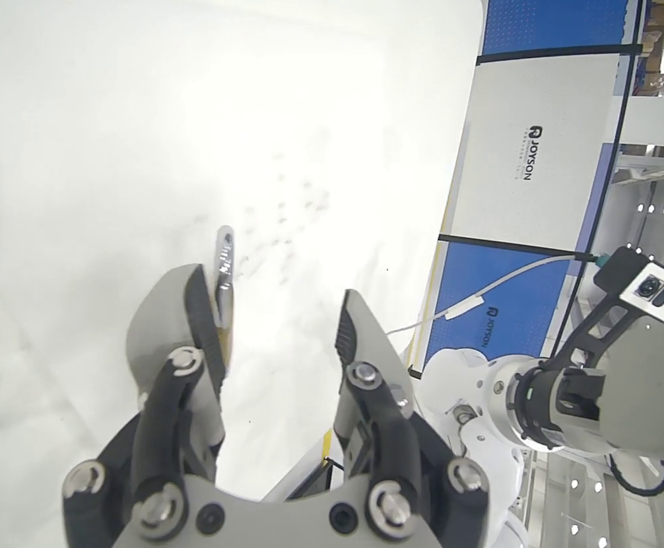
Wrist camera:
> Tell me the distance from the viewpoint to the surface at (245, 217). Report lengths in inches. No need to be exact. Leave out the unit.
7
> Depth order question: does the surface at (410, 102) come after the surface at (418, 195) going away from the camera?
no
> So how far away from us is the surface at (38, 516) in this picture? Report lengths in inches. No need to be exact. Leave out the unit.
4
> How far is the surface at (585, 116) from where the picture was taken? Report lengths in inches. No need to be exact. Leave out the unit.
94
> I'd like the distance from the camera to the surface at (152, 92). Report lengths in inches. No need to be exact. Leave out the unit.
5
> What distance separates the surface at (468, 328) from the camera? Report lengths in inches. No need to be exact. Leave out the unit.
117
